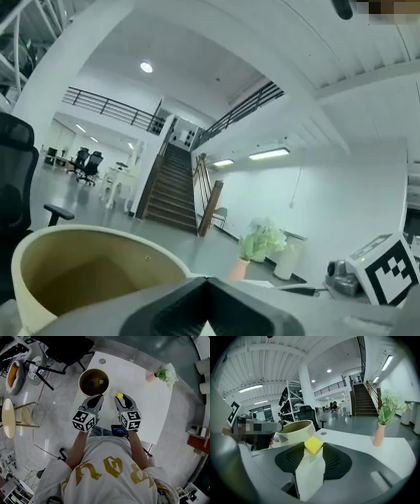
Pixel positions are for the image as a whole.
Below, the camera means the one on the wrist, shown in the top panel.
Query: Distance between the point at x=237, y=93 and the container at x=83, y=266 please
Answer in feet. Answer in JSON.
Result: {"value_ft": 22.7}
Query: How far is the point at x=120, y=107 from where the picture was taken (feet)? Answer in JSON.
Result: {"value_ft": 18.1}
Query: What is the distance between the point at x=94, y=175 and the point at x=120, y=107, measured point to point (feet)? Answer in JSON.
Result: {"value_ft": 9.8}
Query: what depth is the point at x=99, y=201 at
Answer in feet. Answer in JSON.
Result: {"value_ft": 8.7}
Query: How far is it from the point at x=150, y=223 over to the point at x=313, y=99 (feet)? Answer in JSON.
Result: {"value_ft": 10.5}
